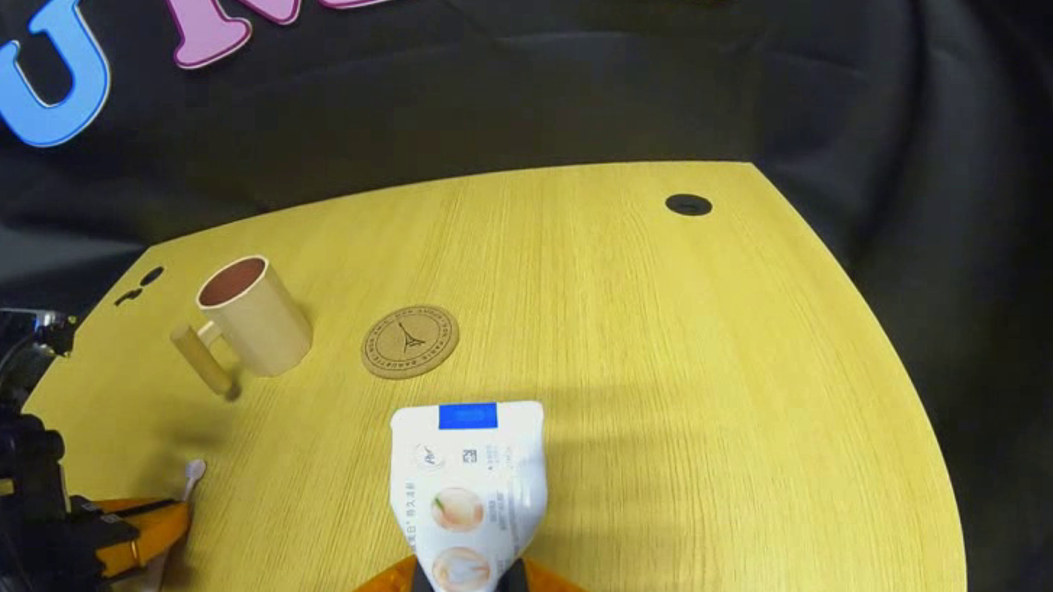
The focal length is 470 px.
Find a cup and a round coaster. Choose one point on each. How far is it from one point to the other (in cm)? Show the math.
Cup: pixel (254, 316), depth ≈ 36.9 cm
Round coaster: pixel (409, 345), depth ≈ 39.7 cm
Offset in the image plane ≈ 13.5 cm
Depth offset = 39.7 − 36.9 = 2.8 cm
Distance = √(offset in the image plane² + depth offset²) = √(13.5² + 2.8²) = 13.8 cm
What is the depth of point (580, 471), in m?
0.279
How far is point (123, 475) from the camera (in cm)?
37.4
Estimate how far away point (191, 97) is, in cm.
45.7
